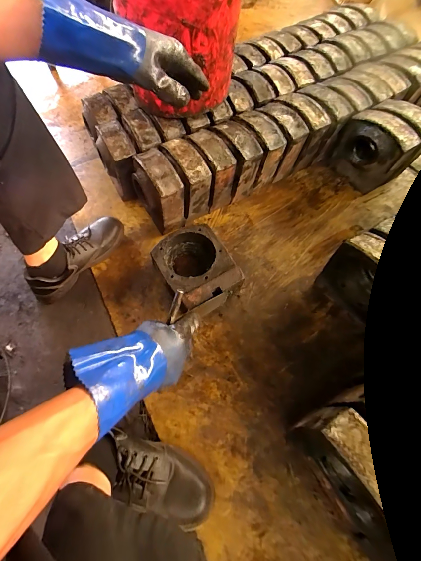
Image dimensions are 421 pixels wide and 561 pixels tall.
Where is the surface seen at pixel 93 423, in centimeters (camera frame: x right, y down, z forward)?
(-12.6, 14.6, 30.6)

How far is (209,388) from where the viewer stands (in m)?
0.620

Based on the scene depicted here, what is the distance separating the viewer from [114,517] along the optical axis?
377 millimetres

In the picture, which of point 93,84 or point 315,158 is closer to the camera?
point 315,158

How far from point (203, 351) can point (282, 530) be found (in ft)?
0.995

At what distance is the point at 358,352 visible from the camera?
67.7 cm

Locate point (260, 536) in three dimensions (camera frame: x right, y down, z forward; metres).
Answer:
(0.074, 0.413, 0.549)

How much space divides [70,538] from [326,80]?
43.70 inches

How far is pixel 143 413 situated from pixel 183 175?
518 mm

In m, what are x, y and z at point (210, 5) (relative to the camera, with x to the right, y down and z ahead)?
(0.001, -0.537, 0.468)

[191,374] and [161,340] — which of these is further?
[191,374]

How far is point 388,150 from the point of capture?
2.407ft

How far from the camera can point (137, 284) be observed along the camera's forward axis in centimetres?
69.1

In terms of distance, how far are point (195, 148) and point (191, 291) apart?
1.140 feet

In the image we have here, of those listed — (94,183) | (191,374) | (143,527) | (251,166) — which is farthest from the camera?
(94,183)

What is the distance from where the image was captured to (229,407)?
0.613 meters

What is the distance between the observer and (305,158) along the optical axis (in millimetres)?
821

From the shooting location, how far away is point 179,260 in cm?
72.5

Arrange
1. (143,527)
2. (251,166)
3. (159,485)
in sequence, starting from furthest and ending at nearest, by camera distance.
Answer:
(251,166), (159,485), (143,527)

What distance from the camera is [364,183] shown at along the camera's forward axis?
32.56 inches

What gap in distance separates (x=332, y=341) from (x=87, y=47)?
697 millimetres

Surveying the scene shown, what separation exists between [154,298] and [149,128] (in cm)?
44.2
